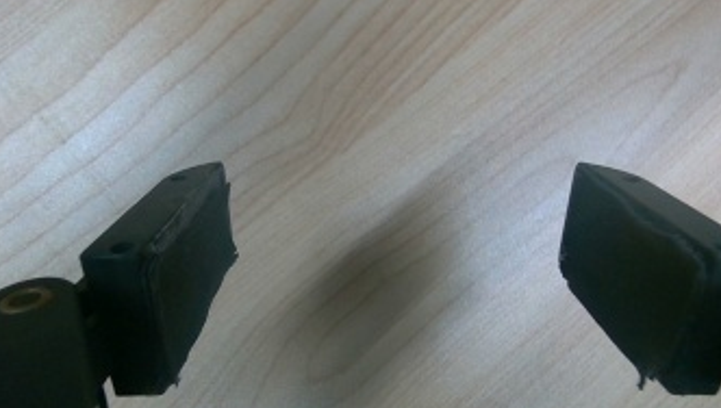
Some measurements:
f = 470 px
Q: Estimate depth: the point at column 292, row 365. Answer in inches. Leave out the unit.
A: 5
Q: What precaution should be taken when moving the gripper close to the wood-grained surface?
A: Lower the gripper slowly so that its hard edges do not scratch the surface.
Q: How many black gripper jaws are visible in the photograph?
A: Two jaws
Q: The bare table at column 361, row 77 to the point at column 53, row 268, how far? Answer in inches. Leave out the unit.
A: 4
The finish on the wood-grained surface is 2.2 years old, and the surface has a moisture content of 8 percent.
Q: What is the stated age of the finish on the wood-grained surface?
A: 2.2 years
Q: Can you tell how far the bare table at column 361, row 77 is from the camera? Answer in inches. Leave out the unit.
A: 6
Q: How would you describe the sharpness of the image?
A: Somewhat soft and grainy
